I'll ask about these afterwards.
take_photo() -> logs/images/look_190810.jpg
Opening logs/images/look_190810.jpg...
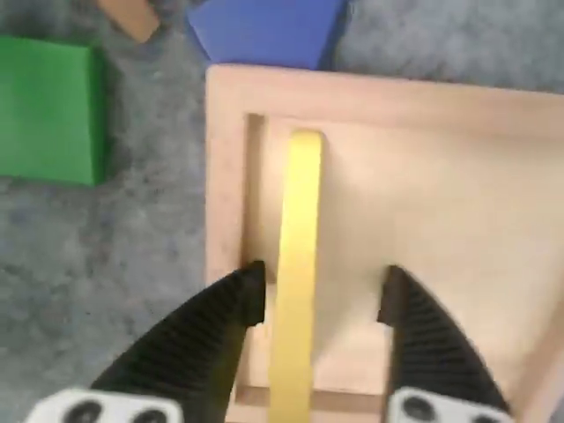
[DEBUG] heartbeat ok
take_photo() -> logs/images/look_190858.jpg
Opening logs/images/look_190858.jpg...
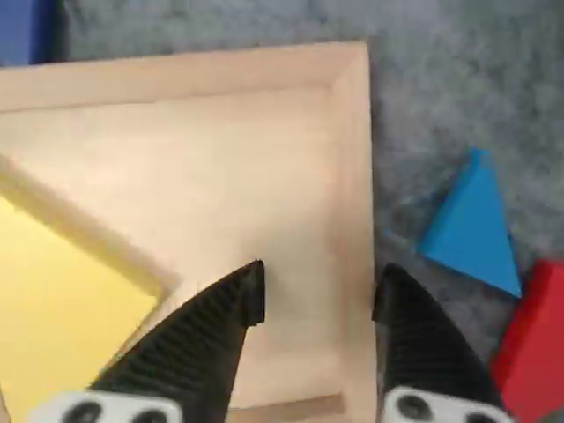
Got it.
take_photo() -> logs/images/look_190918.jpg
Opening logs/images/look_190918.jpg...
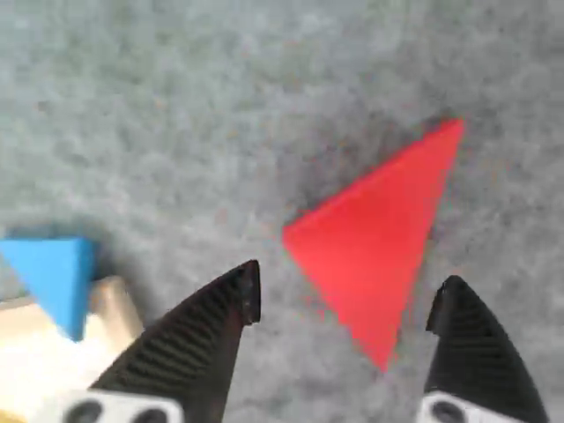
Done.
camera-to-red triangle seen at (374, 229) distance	13.4 cm
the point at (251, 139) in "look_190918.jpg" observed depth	13.2 cm
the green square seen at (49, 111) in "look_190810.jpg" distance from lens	11.4 cm
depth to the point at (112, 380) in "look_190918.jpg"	7.9 cm
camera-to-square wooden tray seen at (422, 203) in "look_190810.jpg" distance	12.5 cm
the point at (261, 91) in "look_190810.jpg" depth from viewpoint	11.0 cm
